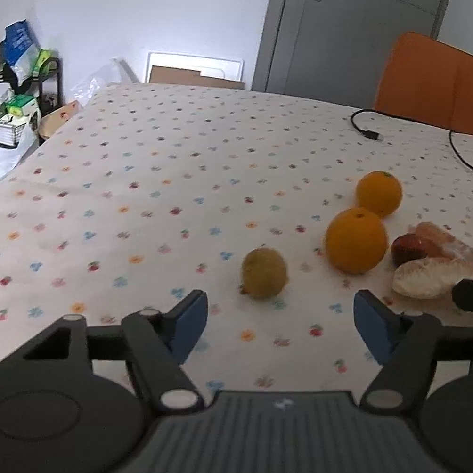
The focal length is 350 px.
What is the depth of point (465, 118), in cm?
76.4
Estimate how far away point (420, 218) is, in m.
0.298
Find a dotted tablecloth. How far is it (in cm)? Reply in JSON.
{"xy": [174, 182], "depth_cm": 26.5}
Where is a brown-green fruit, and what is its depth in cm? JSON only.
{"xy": [264, 272], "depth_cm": 18.3}
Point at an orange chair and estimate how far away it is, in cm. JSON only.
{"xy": [452, 87], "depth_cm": 74.2}
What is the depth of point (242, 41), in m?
1.515
